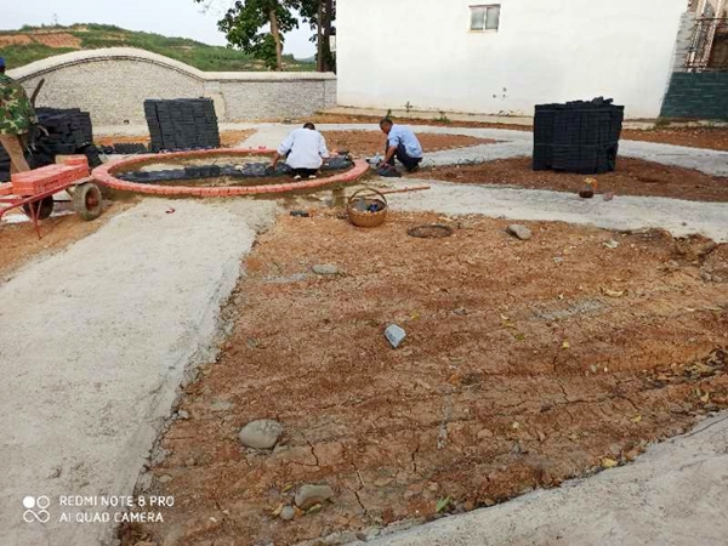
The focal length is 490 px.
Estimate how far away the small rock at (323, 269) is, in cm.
493.4
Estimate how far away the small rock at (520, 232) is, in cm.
572.7
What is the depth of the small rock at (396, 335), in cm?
371.7
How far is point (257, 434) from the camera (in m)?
2.791
